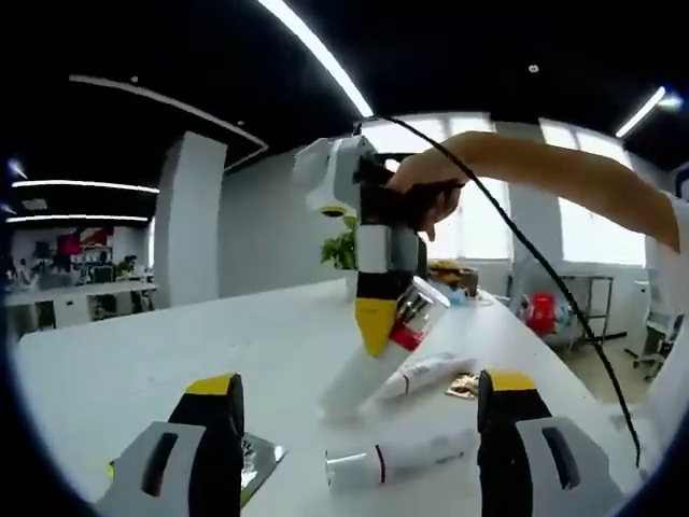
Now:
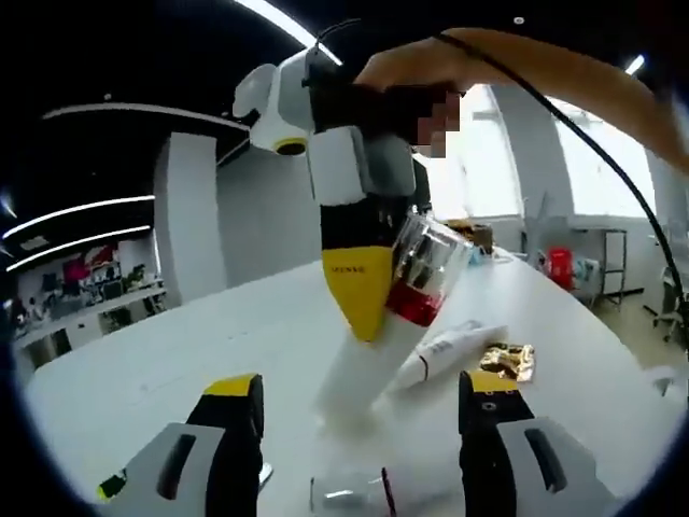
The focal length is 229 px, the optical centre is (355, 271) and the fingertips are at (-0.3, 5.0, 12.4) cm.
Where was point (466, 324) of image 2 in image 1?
[441, 355]
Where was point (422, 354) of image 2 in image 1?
[405, 374]
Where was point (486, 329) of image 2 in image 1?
[457, 360]
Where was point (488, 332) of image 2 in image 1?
[458, 363]
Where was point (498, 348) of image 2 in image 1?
[467, 376]
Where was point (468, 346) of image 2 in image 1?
[442, 372]
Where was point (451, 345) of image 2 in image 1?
[428, 369]
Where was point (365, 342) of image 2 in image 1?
[373, 357]
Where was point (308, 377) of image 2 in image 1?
[308, 382]
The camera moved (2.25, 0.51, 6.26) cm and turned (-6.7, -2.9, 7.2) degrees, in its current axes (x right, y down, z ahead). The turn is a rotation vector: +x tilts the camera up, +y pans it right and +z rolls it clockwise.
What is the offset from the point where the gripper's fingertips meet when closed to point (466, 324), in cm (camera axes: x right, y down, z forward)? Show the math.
In image 1: (441, 355)
Lens distortion: small
Without the rotation = (441, 355) rotated by (6.7, 2.9, -7.2) degrees = (460, 315)
Shift in y = 315 - 324 = -9 px, too small to triangulate
Depth ≈ 28.2 cm
Right of the camera ≈ 15.3 cm
Down from the camera ≈ 7.3 cm
Offset = (right, down, depth) - fingertips = (15.3, 7.3, 28.2) - (-0.3, 5.0, 12.4) = (15.6, 2.3, 15.8) cm
Between the fingers? no
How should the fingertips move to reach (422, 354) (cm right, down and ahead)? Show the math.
In image 1: (405, 374)
Lens distortion: too large to triangulate
Depth ≈ 20.2 cm
Right of the camera ≈ 6.4 cm
Down from the camera ≈ 8.0 cm
Offset = (right, down, depth) - fingertips = (6.4, 8.0, 20.2) - (-0.3, 5.0, 12.4) = (6.7, 3.0, 7.8) cm
Between the fingers? no
